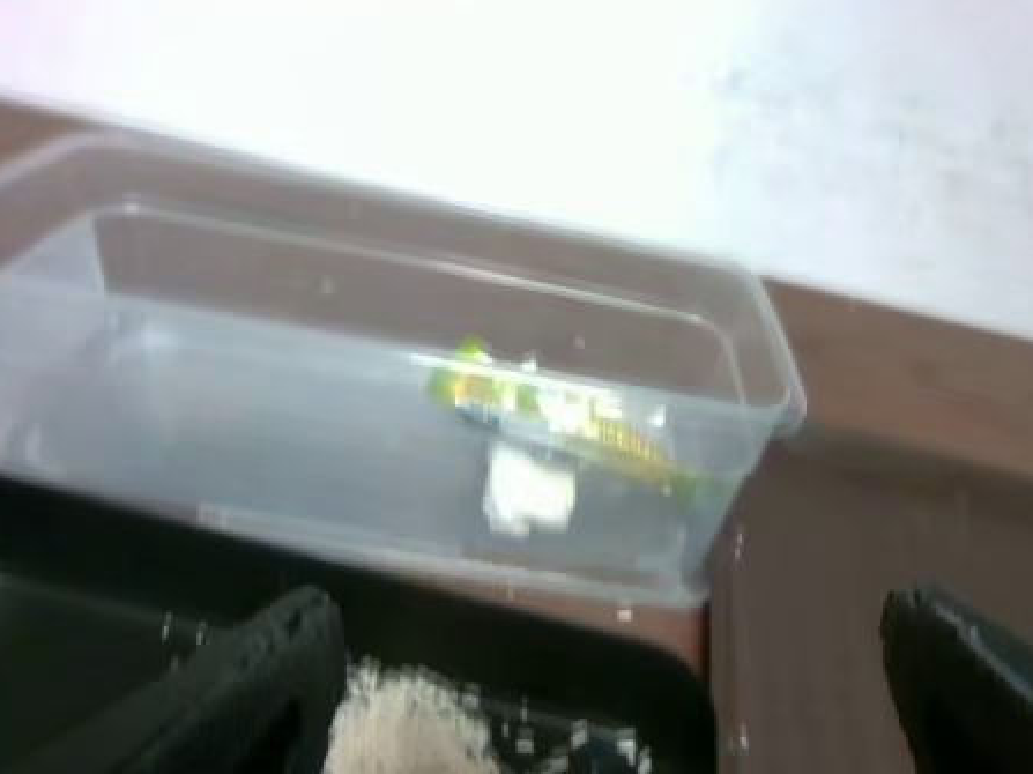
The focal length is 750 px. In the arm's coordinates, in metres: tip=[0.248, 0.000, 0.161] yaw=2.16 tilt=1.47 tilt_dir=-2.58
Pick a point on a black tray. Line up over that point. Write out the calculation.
Black tray: pixel (45, 597)
Where the gripper would land: below the picture
Gap right in the picture ≈ -0.156 m
Gap up in the picture ≈ 0.109 m
Picture right, in the arm's axes = (cos(yaw), sin(yaw)) = (cos(2.16), sin(2.16)) = (-0.556, 0.831)
Picture up, in the arm's axes = (-sin(yaw), cos(yaw)) = (-0.831, -0.556)
Move = gap right * picture right + gap up * picture up = -0.156 * (-0.556, 0.831) + 0.109 * (-0.831, -0.556) = (-0.004, -0.190) m
Target = tip + move = (0.248, 0.000) + (-0.004, -0.190) = (0.244, -0.190) m
Distance to move = sqrt((-0.004)^2 + (-0.190)^2) = 0.190 m
Lined up to begin with (within 0.02 m)? 0.190 >= 0.02, so no
